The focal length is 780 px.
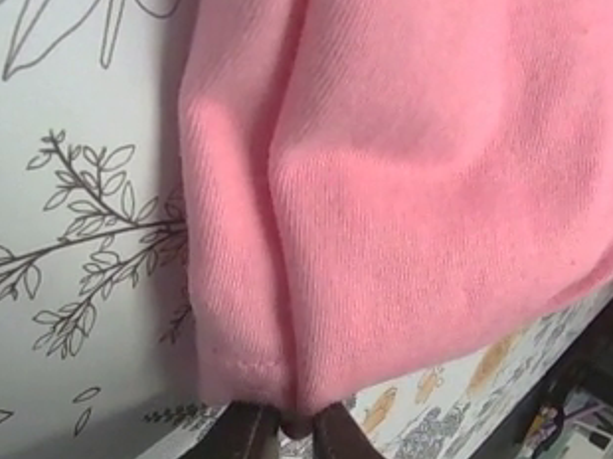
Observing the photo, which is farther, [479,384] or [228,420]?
[479,384]

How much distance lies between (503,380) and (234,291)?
1.008 ft

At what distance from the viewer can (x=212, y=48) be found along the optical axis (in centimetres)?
9.3

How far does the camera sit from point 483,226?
13.0cm

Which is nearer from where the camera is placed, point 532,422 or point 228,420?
point 228,420

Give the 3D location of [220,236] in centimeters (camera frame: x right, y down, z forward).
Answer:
(-1.2, 0.1, 10.8)

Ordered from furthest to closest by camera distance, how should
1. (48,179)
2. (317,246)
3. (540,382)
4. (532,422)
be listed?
1. (532,422)
2. (540,382)
3. (317,246)
4. (48,179)

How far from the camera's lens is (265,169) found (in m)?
0.107

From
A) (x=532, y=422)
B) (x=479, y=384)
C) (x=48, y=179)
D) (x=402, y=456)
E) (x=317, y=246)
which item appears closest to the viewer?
(x=48, y=179)

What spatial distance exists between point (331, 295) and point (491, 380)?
26.9cm

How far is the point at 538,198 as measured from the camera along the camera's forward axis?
5.20 inches

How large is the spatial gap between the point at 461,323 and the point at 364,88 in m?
0.056

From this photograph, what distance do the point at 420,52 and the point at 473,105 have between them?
18 mm

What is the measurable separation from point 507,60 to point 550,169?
0.022 meters

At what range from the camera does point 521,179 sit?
0.130 m

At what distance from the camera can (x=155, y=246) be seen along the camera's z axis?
111 mm

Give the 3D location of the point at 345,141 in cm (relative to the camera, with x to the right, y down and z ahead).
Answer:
(0.5, -1.2, 10.7)

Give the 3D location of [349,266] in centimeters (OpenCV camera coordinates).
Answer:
(0.6, 0.6, 11.8)

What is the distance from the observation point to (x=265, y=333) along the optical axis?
119mm

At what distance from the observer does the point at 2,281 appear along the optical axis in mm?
91

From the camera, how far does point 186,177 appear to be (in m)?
0.104

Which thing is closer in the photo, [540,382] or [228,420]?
[228,420]
